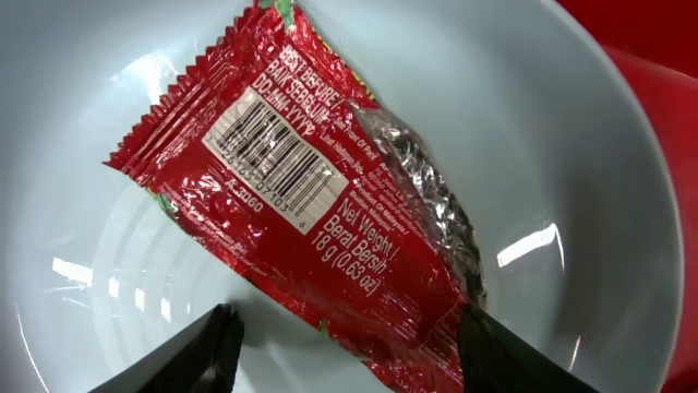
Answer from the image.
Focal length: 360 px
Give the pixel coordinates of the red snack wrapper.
[316, 187]
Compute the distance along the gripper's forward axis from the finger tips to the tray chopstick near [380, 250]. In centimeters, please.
No tray chopstick in view, so I can't say.
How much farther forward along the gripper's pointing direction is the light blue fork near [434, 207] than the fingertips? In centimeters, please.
I don't see any light blue fork in this image.
